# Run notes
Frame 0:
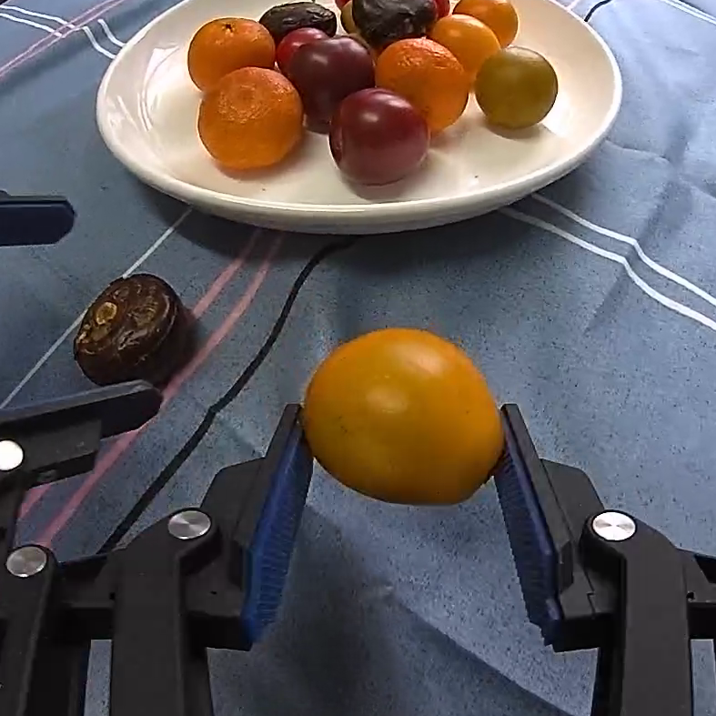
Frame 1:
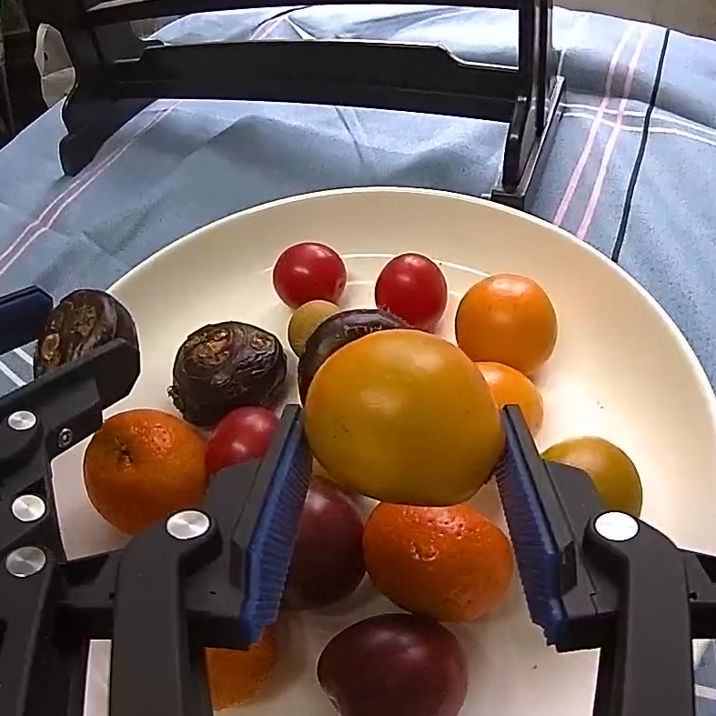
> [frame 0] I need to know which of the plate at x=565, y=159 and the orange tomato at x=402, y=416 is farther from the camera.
The plate
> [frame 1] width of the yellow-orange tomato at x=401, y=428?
1.5 inches
